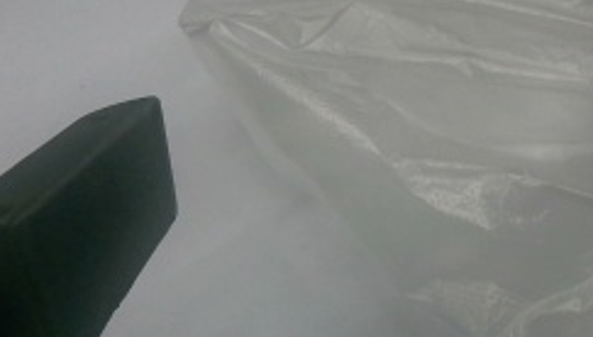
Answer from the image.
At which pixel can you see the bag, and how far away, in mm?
(496, 81), 126 mm
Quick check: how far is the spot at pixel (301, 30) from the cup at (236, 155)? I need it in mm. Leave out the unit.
Cup not visible
